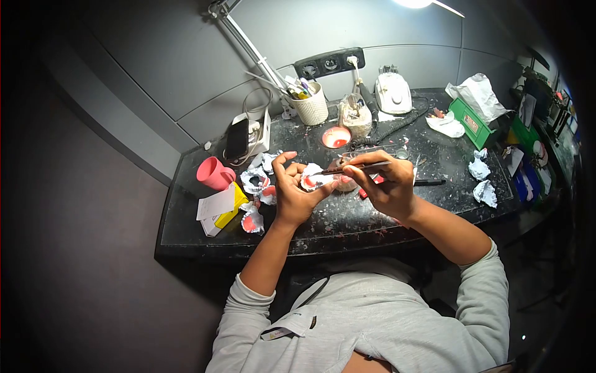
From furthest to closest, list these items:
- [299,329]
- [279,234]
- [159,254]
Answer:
[159,254] > [279,234] > [299,329]

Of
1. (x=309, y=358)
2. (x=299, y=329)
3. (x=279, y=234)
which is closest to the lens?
(x=309, y=358)

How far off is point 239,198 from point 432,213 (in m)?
0.449

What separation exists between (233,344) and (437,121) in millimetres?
697

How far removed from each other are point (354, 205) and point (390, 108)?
1.032 feet

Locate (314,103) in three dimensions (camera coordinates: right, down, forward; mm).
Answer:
(54, -257, 481)

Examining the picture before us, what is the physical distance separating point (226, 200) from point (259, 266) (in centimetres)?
22.3

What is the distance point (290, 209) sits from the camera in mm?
358

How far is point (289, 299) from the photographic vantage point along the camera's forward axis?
0.418m

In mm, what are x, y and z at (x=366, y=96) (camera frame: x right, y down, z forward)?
(213, -295, 480)

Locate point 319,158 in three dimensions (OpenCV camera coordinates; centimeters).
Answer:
(6.5, -10.2, 49.9)

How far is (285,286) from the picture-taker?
46.1 cm

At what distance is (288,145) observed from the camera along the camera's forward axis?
564 mm

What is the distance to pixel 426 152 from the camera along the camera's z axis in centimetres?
39.4

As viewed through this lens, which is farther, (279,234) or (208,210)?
(208,210)

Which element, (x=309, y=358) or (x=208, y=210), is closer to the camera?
(x=309, y=358)

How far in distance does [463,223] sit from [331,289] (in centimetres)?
29.4

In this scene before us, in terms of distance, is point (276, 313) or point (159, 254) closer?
point (276, 313)

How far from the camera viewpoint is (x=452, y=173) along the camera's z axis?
13.63 inches

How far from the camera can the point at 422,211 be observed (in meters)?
0.263

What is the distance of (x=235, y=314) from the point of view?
1.094 ft

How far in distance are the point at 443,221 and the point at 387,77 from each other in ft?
1.456

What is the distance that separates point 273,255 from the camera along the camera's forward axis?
371mm
